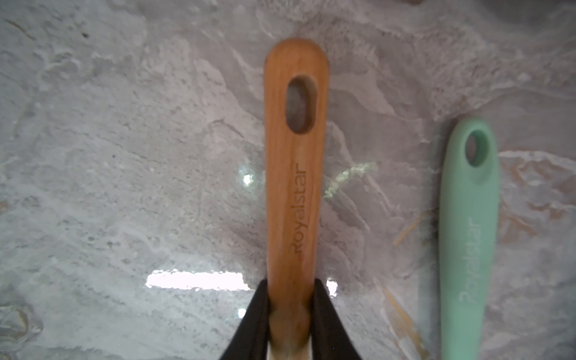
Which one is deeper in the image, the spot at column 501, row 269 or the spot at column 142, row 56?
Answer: the spot at column 501, row 269
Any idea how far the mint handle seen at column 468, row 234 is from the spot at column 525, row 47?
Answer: 0.073 m
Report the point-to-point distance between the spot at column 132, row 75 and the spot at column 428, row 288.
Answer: 0.159 m
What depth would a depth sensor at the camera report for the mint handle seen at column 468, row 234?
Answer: 0.081 m
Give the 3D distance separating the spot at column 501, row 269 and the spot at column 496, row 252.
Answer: 0.009 m
